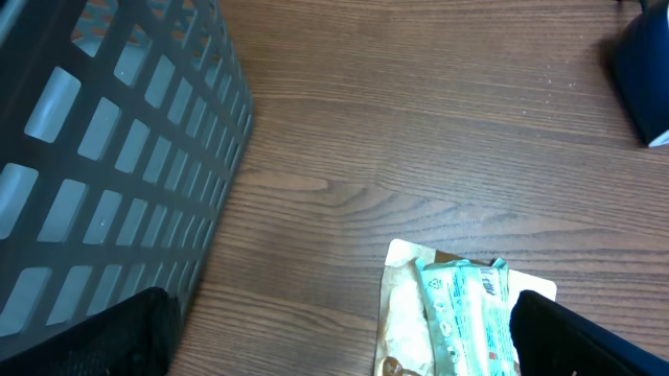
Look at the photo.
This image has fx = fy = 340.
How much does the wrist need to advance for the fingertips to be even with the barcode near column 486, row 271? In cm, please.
Still 16.1 cm.
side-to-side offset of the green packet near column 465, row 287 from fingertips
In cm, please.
10.9 cm right or so.
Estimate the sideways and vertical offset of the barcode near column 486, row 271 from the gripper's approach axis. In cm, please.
The gripper should go 13.1 cm right and 12.1 cm down.
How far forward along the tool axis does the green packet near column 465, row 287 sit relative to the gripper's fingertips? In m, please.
0.148 m ahead.
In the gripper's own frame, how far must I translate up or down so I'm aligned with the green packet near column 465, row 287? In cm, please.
Move the gripper 12.8 cm down.
